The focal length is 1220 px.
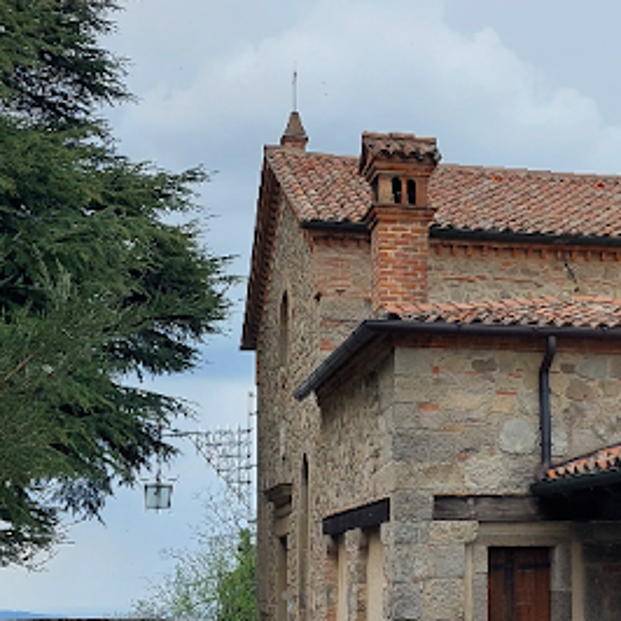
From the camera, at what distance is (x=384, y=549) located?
11406 millimetres

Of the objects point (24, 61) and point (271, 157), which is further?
point (271, 157)

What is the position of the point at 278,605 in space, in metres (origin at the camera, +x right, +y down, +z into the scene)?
(-0.48, 4.56, 18.80)

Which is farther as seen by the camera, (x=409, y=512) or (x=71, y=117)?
(x=71, y=117)

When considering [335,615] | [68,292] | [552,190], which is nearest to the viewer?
[68,292]

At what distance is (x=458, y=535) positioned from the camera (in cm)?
1089

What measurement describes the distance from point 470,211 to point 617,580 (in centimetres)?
728

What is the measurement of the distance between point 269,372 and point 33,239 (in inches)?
301

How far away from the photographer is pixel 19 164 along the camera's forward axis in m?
15.0

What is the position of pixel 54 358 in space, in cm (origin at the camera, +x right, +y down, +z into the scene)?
(-140, 27, 703)

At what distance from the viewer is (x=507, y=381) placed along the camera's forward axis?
11.2m

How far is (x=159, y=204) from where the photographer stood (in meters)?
19.4

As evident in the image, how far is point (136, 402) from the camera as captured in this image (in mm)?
19216

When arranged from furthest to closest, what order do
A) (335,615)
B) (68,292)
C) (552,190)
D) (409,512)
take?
(552,190)
(335,615)
(409,512)
(68,292)

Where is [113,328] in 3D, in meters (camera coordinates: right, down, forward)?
(-1.18, 0.11, 7.64)

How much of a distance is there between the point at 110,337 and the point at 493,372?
451 centimetres

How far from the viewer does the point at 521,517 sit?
10978 mm

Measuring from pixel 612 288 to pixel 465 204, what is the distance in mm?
2424

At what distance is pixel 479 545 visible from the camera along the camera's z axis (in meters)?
10.9

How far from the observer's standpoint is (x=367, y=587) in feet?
42.1

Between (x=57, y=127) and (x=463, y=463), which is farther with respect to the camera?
(x=57, y=127)

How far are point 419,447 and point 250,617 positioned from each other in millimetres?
14494

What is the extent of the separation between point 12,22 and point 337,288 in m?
4.96
